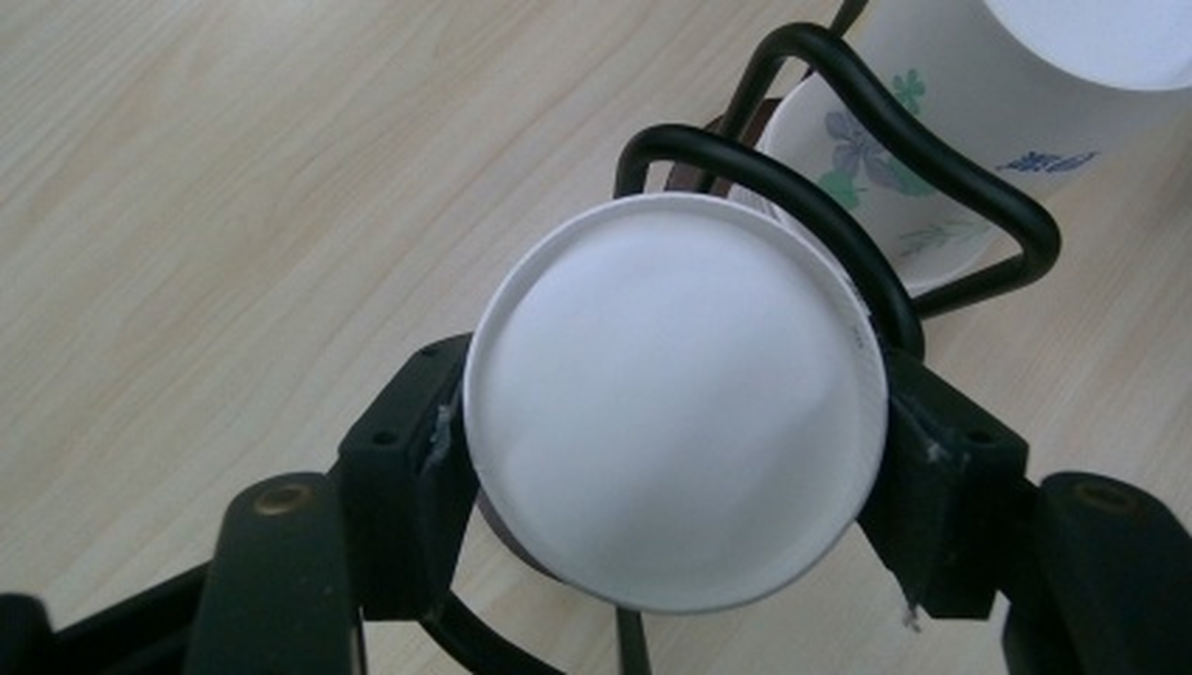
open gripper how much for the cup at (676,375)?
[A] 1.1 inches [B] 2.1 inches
B
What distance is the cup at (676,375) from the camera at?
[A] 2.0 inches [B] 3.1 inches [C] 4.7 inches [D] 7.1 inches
B
